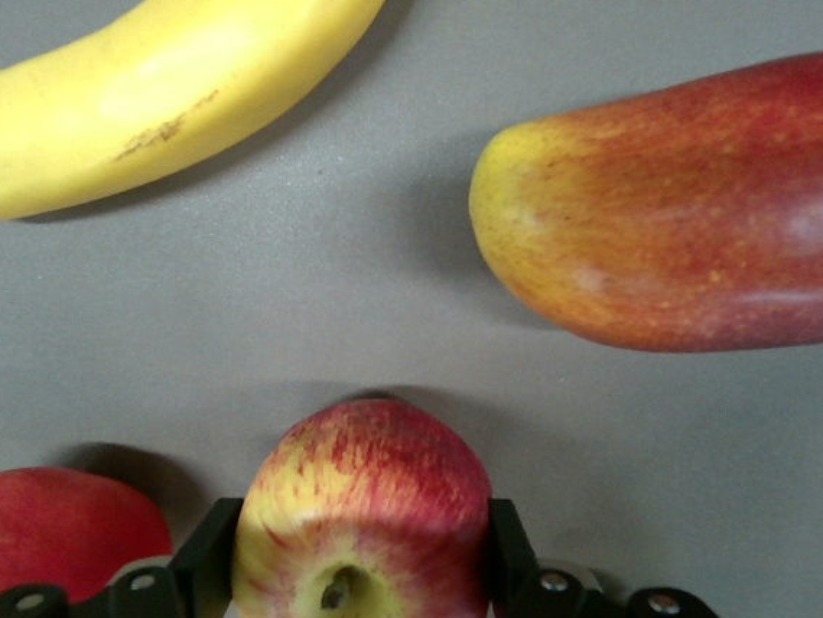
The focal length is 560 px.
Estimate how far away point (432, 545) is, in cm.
12.9
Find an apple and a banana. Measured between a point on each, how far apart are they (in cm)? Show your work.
Apple: at (360, 549), depth ~ 12.7 cm
Banana: at (107, 114), depth ~ 13.7 cm
Offset across the image ~ 12.1 cm
Depth offset = 13.7 - 12.7 = 1.0 cm
Total distance = sqrt(offset across the image**2 + depth offset**2) = sqrt(12.1**2 + 1.0**2) = 12.1 cm
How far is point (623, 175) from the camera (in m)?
0.116
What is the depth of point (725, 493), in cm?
18.0
